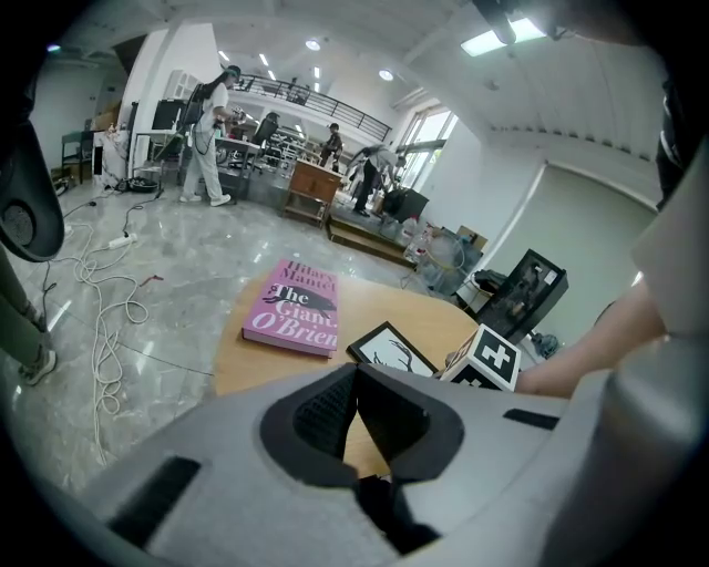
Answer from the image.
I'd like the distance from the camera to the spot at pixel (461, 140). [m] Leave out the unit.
2.55
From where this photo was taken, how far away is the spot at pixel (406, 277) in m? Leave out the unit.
2.21
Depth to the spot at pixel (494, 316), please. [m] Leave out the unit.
1.28
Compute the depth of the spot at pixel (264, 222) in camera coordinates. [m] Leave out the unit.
1.74
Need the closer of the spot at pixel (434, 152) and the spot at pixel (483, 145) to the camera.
spot at pixel (483, 145)
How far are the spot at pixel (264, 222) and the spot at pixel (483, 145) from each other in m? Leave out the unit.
3.85
